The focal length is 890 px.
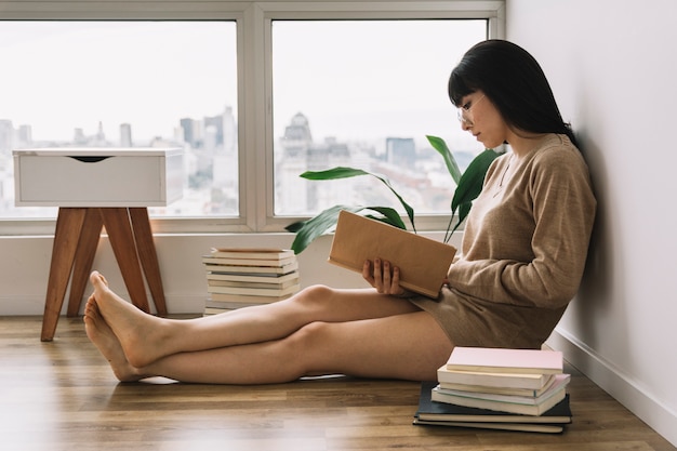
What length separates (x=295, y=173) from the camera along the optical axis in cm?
401

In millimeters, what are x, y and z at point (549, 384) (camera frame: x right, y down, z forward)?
(523, 394, 2207)

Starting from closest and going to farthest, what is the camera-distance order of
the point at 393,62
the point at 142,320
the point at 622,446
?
the point at 622,446
the point at 142,320
the point at 393,62

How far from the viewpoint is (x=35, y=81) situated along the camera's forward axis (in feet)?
13.0

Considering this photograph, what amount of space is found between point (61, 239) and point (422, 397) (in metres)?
1.75

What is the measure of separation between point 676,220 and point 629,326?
43 centimetres

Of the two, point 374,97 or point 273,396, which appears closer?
point 273,396

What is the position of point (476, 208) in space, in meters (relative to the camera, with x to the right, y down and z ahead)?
(0.42, -0.05, 2.71)

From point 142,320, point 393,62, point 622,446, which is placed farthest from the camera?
point 393,62

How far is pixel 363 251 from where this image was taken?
8.37 feet

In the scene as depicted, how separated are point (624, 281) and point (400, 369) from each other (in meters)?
0.67

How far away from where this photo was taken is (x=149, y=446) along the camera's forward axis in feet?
6.89

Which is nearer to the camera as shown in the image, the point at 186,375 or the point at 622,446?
the point at 622,446

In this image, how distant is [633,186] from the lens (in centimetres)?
231

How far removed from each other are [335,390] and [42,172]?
1.59 metres

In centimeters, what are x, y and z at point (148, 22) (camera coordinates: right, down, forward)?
(-84, -90, 396)

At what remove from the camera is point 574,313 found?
2.88m

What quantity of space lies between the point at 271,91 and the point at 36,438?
2132 millimetres

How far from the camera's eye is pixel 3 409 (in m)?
2.43

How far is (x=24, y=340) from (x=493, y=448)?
201 centimetres

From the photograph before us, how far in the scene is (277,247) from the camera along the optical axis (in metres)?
3.88

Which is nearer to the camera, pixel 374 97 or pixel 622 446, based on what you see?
pixel 622 446

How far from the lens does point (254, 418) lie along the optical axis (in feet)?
7.60
